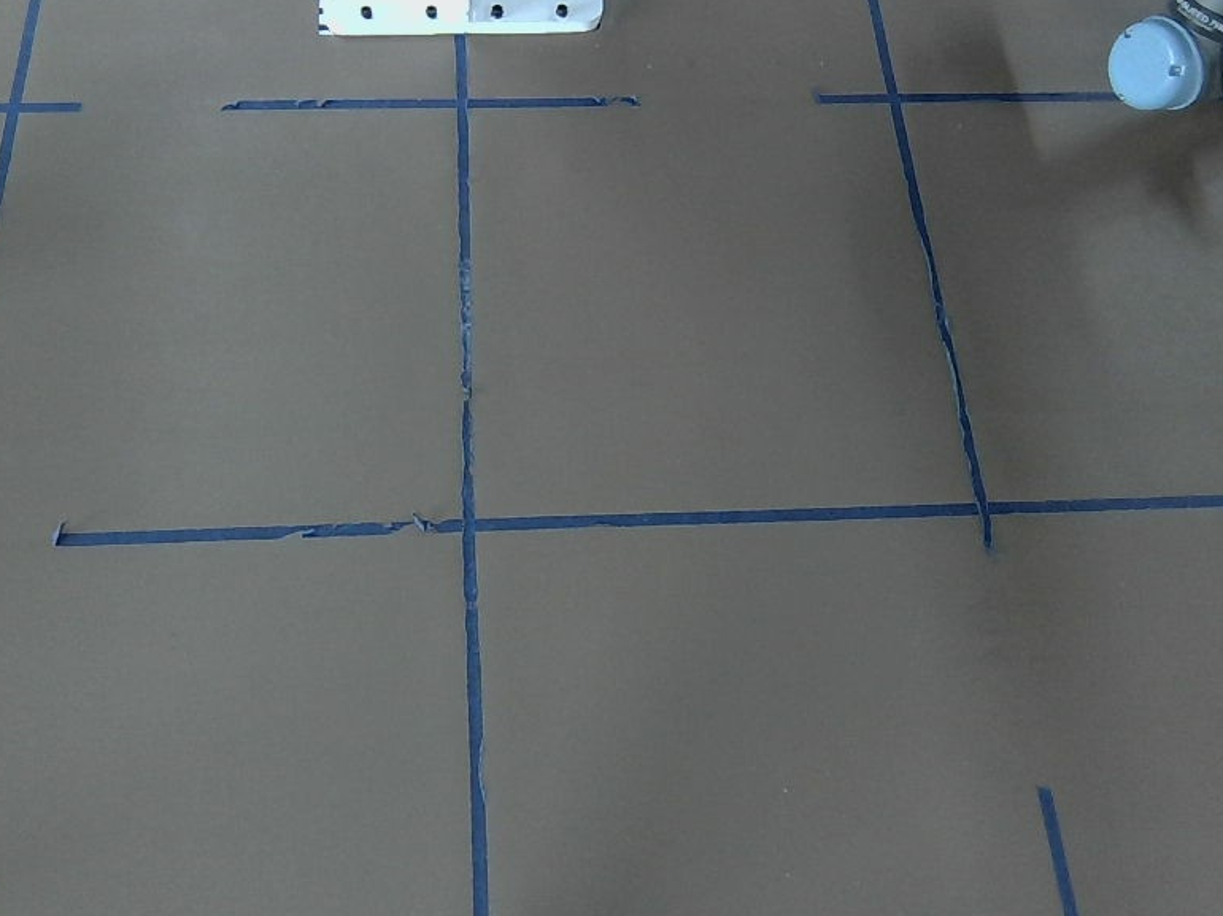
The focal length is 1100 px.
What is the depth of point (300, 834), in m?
0.74
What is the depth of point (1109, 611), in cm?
82.8
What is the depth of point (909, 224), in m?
0.96
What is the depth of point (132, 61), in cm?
100.3
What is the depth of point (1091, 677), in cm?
81.0
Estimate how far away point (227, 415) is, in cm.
86.2
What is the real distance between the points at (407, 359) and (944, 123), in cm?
54.2
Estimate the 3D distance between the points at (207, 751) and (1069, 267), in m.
0.80
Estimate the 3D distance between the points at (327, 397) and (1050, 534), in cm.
57.3
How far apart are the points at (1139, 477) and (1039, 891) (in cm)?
33.2
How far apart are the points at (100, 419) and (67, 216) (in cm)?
19.4
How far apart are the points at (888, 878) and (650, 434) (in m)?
0.35
